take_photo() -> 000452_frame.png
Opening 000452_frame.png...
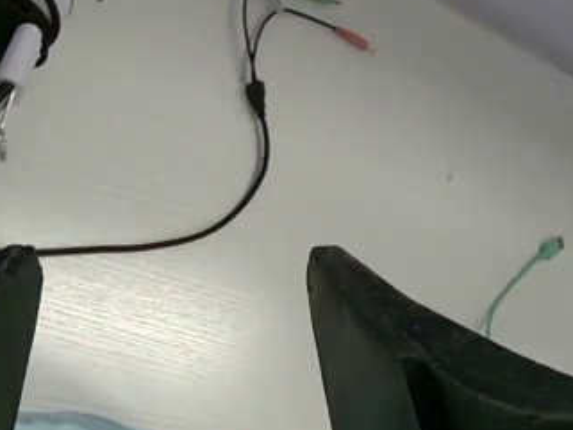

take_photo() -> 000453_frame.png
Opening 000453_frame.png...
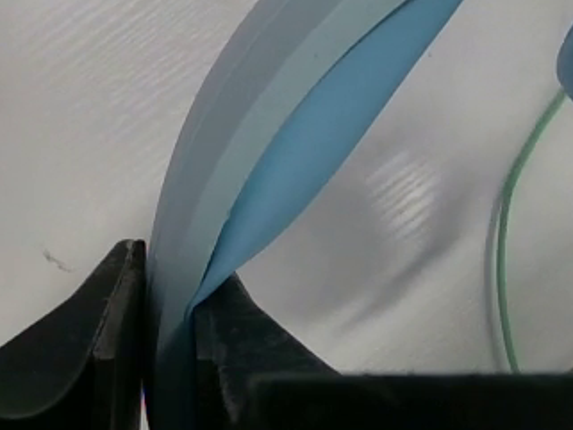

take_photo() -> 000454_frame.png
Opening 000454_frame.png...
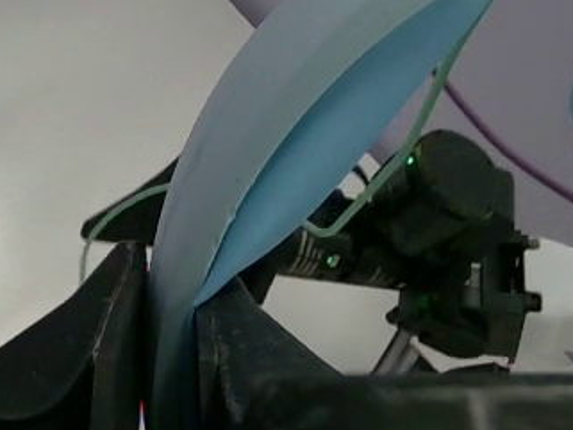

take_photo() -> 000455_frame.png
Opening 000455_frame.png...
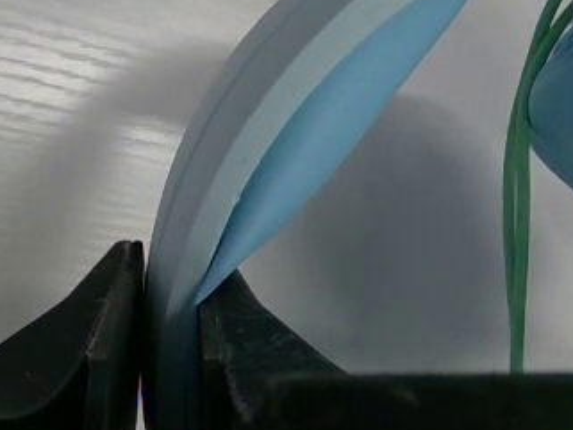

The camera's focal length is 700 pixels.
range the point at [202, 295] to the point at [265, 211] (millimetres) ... 16
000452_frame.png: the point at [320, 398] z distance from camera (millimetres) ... 493
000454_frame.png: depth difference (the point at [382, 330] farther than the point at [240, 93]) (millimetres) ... 673
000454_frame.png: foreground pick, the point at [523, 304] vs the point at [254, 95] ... point at [254, 95]
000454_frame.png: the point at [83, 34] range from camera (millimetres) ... 709
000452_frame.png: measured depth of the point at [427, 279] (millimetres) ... 587
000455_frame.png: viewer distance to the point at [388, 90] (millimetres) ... 116
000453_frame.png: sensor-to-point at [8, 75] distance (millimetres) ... 256
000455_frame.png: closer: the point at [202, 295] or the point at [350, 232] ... point at [202, 295]
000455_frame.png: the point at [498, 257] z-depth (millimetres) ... 271
